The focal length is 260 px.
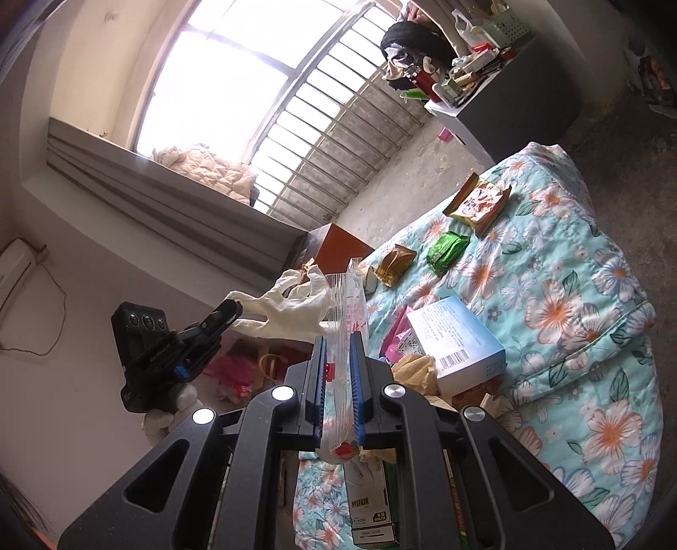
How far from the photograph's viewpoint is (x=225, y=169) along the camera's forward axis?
1800 mm

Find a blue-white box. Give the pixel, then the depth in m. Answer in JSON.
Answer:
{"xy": [457, 339], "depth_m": 0.235}

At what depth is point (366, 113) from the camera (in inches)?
71.03

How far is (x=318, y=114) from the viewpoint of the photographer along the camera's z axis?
5.982ft

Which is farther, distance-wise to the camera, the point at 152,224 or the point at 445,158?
the point at 445,158

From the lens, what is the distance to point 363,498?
0.784ft

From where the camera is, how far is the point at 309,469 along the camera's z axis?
15.97 inches

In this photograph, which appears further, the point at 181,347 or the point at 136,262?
the point at 136,262

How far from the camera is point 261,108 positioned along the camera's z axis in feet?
6.00

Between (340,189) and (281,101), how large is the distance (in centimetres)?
98.4

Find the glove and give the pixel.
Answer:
[292, 309]

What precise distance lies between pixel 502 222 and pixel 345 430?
324 mm

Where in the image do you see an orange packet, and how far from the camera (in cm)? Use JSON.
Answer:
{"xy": [480, 203], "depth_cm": 33.0}

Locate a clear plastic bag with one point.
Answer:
(345,305)

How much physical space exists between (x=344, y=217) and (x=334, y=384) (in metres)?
2.31

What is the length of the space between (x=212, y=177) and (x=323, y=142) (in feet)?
3.15

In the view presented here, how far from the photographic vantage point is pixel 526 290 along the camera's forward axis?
0.755 ft

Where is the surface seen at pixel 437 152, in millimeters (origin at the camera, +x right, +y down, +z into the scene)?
(665, -820, 1453)

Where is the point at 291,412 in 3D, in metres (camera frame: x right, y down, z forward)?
(-0.013, 0.039, 0.068)

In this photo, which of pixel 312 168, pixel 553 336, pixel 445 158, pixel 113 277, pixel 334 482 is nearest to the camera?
pixel 553 336

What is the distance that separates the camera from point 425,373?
219mm

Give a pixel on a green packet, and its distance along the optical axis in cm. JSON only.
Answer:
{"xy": [447, 250], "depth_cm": 36.0}
